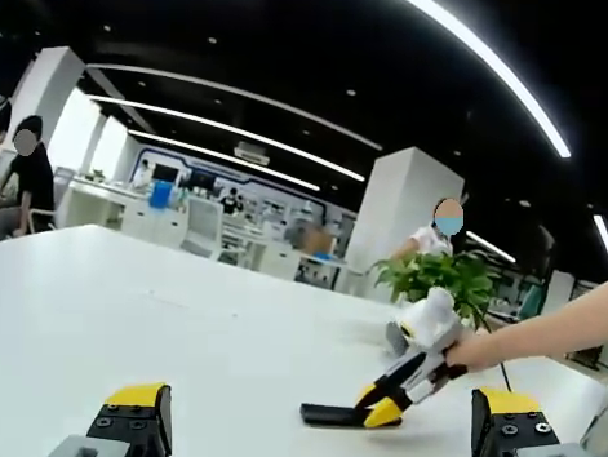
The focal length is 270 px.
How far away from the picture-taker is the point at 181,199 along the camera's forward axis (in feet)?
9.970

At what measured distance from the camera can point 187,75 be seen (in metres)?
2.938

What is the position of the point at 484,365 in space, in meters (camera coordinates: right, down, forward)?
(0.231, 0.173, 0.261)

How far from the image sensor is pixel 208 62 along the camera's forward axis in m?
2.615

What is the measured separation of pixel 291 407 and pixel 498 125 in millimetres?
2867

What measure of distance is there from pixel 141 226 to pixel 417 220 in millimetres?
3097

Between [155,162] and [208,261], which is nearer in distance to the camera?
[208,261]

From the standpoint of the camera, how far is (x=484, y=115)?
6.648ft

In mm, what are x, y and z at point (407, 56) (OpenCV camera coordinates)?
(802, -1442, 1806)

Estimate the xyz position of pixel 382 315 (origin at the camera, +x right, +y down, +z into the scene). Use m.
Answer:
(0.314, 0.347, 1.023)

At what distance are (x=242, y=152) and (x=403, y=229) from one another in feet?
10.235

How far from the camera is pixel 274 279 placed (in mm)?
1098

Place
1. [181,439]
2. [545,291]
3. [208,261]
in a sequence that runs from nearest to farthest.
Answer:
[181,439] → [208,261] → [545,291]

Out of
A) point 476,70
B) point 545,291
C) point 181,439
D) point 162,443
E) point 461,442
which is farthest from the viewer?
point 476,70

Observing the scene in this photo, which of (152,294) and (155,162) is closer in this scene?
(152,294)

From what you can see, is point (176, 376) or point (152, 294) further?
point (152, 294)

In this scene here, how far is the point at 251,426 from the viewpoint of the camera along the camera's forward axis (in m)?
0.246

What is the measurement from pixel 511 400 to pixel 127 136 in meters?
6.373

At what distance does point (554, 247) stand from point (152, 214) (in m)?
3.296

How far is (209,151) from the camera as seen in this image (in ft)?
16.028

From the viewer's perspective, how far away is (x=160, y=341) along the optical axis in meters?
0.358

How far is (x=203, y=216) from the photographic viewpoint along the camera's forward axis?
2099 mm

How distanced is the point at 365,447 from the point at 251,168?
4974 millimetres
